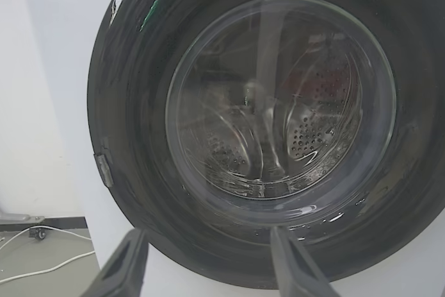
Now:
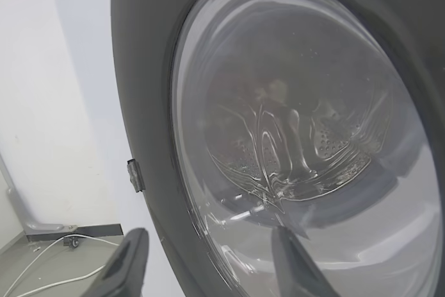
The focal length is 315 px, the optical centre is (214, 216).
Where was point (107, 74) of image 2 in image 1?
[75, 62]
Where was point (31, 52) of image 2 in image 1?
[1, 34]
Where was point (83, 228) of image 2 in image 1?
[50, 219]
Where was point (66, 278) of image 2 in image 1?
[31, 270]
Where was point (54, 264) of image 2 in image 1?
[18, 256]
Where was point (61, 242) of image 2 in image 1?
[26, 233]
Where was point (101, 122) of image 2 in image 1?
[67, 111]
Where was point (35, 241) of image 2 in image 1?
out of view
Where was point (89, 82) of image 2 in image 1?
[56, 69]
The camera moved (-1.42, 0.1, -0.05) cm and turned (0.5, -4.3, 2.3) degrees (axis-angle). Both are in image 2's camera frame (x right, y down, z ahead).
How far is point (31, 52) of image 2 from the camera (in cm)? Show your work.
Match in image 1: (1, 34)
Lens distortion: too large to triangulate
Depth ≈ 96.3 cm
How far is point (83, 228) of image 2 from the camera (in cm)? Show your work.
Match in image 1: (50, 219)
Lens distortion: small
Without the rotation = (50, 219) rotated by (-0.5, 4.3, -2.3) degrees = (79, 227)
Parallax in x = 79 - 83 = -4 px, too small to triangulate
Depth ≈ 127.1 cm
